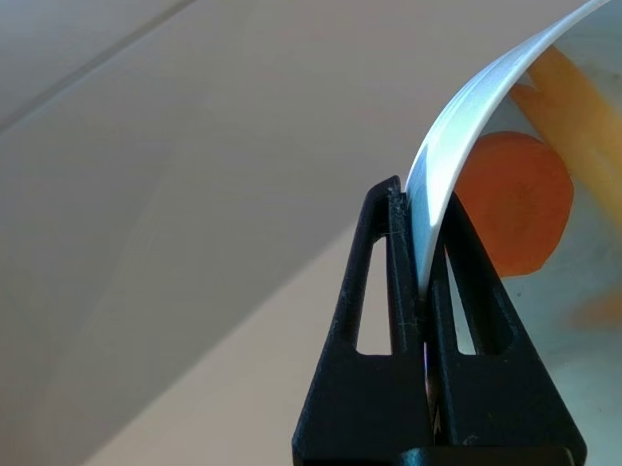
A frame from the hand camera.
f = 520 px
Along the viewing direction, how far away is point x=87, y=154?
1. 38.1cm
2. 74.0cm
1. 38.1cm

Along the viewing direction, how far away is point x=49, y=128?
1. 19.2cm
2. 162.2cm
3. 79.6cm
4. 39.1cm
4. 39.1cm

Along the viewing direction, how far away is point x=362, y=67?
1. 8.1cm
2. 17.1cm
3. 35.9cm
3. 35.9cm

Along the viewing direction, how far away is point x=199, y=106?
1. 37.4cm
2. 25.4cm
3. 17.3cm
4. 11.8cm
1. 37.4cm

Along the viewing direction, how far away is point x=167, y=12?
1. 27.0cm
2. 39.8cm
2. 39.8cm

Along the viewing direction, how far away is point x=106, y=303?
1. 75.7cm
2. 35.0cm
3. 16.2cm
2. 35.0cm

